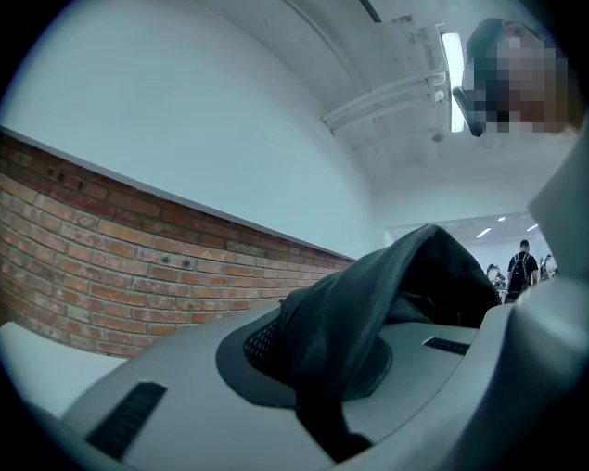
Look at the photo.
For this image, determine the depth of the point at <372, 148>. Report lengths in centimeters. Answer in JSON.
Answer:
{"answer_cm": 175.6}
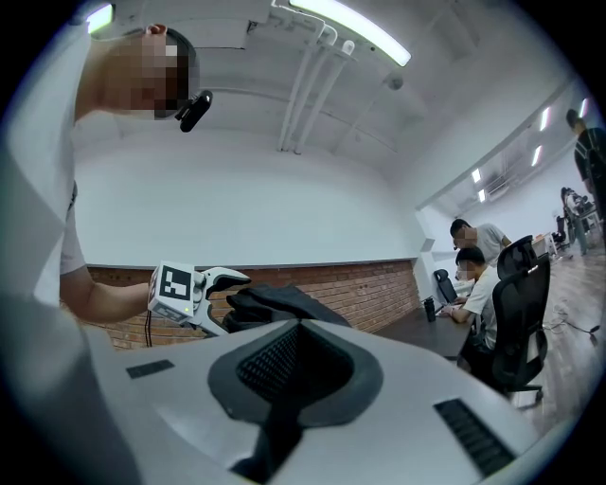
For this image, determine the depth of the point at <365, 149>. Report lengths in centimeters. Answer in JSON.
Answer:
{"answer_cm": 185.8}
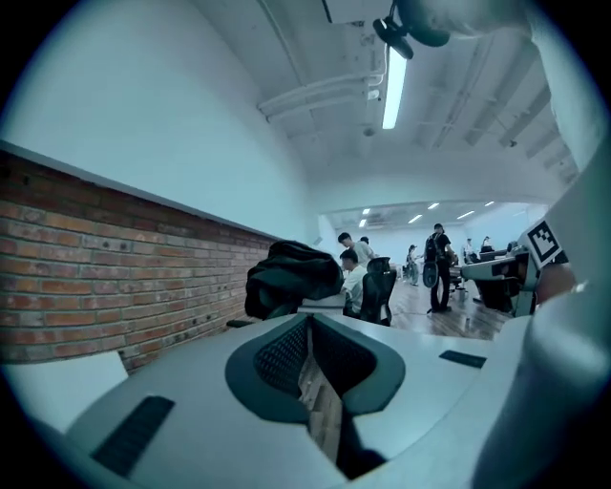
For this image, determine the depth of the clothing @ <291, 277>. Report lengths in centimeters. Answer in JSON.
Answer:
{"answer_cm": 44.6}
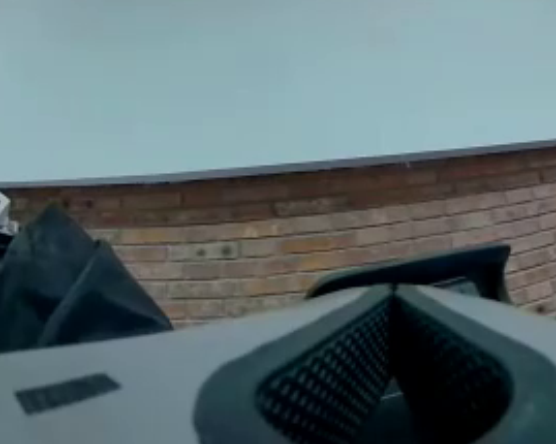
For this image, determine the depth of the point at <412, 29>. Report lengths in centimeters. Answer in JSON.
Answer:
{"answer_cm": 86.4}
